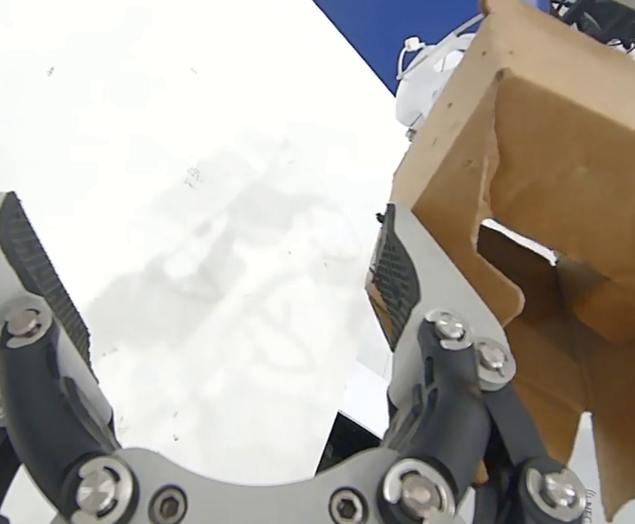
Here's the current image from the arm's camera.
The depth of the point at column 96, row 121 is 36.6 cm.
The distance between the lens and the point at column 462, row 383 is 8.6 cm.
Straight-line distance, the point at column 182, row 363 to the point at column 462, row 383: 33.6 cm.
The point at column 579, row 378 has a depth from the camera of 16.3 cm.
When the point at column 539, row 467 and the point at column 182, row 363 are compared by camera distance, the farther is the point at column 182, row 363.
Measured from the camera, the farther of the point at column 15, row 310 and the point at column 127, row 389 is the point at column 127, row 389.
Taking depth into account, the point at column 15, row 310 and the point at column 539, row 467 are 10.4 cm apart.
